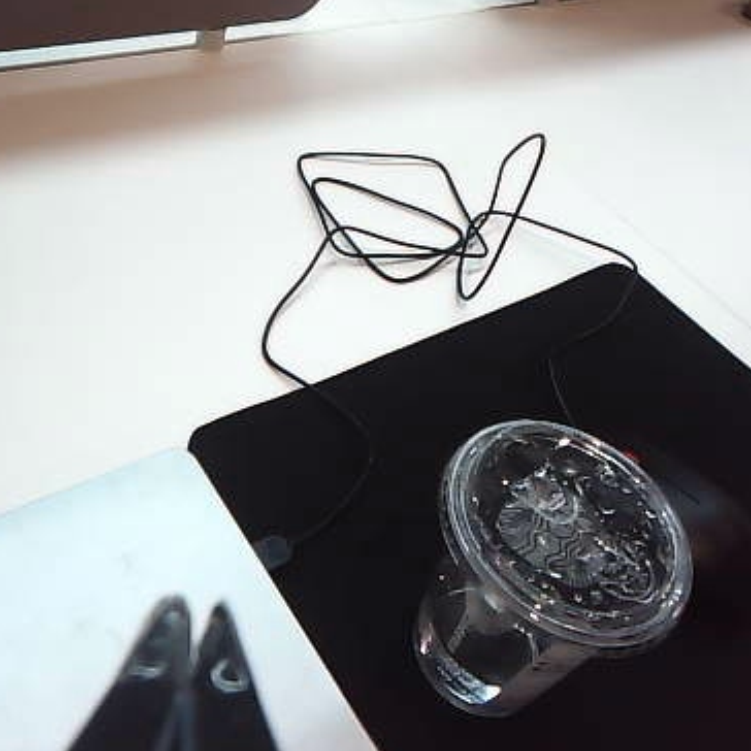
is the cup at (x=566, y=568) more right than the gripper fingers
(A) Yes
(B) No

A

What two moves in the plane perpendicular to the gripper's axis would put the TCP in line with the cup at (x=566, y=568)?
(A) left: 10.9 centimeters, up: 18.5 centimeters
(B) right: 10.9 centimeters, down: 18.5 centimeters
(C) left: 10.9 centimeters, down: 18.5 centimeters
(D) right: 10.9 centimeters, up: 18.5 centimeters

B

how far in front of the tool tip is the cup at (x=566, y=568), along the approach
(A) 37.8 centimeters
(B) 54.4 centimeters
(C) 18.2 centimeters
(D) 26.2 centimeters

C

